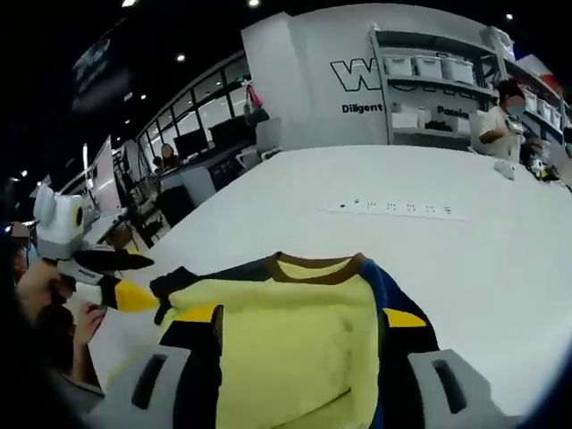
Tell me how far it is between the point at (254, 246) and the point at (434, 172). I need it in cm. Answer in JSON.
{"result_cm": 55.1}
Is the point at (336, 313) less than 8 centimeters out from the lens? Answer in JSON.
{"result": false}
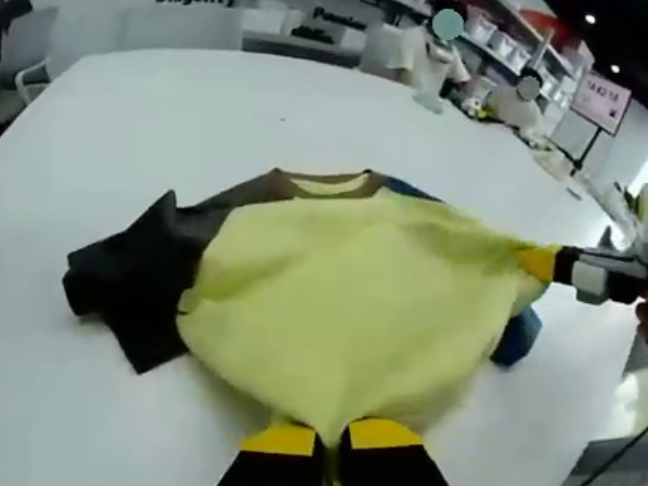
Tell me how far it is between the point at (107, 268) and the point at (434, 67). I need it in cm. Answer in JSON.
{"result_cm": 182.0}
Is the point at (434, 67) less than 80 centimeters out from the lens? Answer in JSON.
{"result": false}
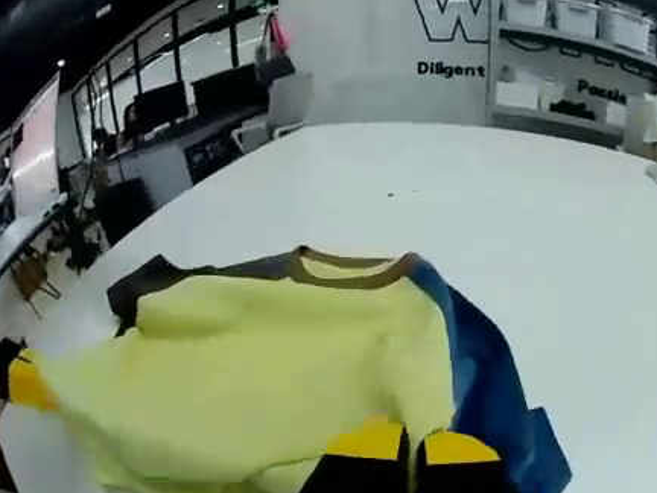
Tell me how far it is between the point at (447, 78) and the point at (475, 8). I need it in cm. Answer in JSON.
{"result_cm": 66.7}
Is the point at (475, 8) less than 300 centimeters out from the lens? Answer in JSON.
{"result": true}
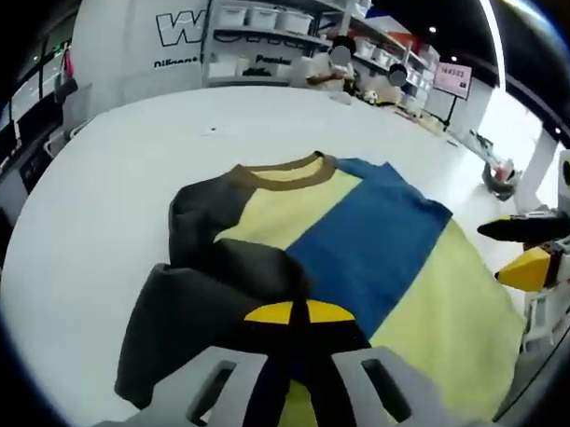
Tell me how far it is between the point at (313, 260) and the point at (167, 135). I need it in cm. Answer in JSON.
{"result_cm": 33.7}
Is the point at (129, 226) less than 36 centimeters out from the lens? Answer in JSON.
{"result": true}
